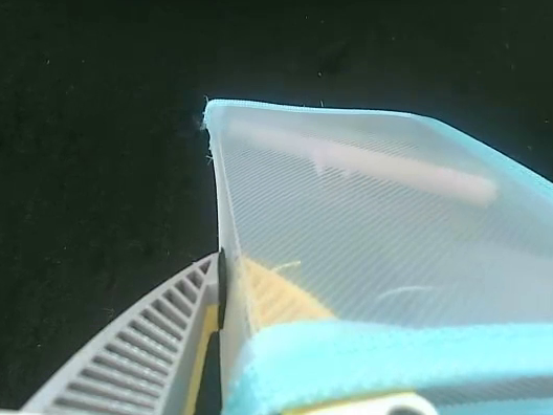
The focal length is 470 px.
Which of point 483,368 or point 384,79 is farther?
point 384,79

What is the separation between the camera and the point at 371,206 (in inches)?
9.04

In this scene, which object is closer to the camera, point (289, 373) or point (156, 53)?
point (289, 373)

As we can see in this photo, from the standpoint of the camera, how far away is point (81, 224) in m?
0.27

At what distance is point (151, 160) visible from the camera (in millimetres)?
281

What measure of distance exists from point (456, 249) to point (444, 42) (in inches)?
6.92

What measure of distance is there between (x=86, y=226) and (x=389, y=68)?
214mm

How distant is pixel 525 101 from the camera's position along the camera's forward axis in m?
0.32

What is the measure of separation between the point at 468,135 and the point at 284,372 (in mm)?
254

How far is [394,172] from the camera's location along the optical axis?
251mm

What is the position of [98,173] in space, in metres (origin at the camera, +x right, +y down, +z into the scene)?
(-0.103, -0.020, 0.276)

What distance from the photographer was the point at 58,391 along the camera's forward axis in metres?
0.08

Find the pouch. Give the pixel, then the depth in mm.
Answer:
[390, 228], 220 mm

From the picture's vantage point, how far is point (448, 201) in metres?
0.24

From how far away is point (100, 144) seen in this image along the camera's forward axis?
28.2 centimetres

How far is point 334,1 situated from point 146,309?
11.17 inches

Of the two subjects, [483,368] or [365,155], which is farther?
[365,155]

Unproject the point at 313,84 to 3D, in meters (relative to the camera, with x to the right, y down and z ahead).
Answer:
(0.024, -0.080, 0.306)
